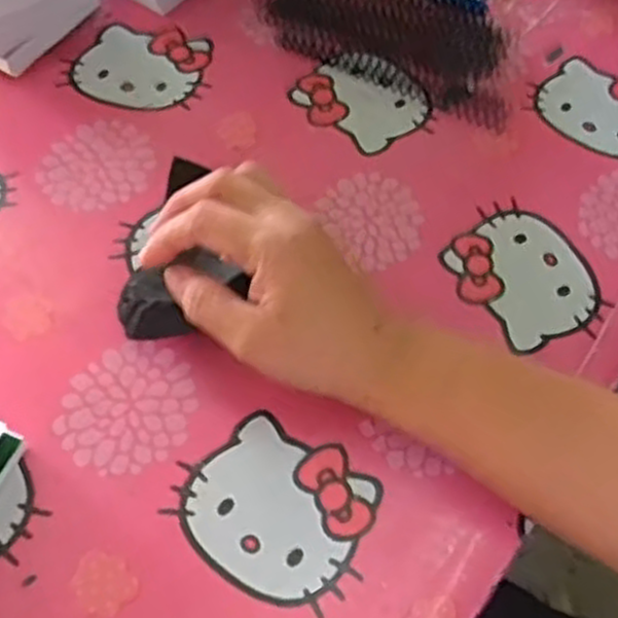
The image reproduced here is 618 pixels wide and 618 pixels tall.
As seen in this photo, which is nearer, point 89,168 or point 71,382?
point 71,382

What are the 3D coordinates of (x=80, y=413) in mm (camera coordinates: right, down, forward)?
(-109, 49, 400)

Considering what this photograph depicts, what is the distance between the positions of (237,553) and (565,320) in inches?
8.08

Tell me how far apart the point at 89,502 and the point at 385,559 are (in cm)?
13.4

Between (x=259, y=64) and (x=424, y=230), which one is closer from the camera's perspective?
(x=424, y=230)

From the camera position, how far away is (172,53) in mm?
522

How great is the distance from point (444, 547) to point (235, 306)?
0.143 metres

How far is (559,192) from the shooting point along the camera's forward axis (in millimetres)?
472

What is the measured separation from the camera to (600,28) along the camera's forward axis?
54.3 cm

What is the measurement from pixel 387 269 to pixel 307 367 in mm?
110

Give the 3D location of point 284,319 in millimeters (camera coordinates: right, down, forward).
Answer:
(-10, 4, 348)

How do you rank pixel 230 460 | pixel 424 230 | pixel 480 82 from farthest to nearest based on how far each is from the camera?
pixel 480 82
pixel 424 230
pixel 230 460

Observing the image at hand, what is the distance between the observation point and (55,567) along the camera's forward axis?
36.6cm

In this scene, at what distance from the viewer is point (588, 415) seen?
35.7cm

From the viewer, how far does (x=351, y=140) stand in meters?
0.488

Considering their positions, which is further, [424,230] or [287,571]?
[424,230]

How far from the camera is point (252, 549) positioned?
0.372 meters

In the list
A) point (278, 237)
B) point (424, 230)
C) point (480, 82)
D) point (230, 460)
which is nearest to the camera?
point (278, 237)

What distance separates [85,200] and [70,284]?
57 mm

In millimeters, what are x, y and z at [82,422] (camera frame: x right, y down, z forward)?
(-107, 53, 397)

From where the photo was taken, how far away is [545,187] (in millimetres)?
471

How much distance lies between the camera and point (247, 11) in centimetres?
53.5

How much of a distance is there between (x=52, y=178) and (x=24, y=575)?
0.707 feet
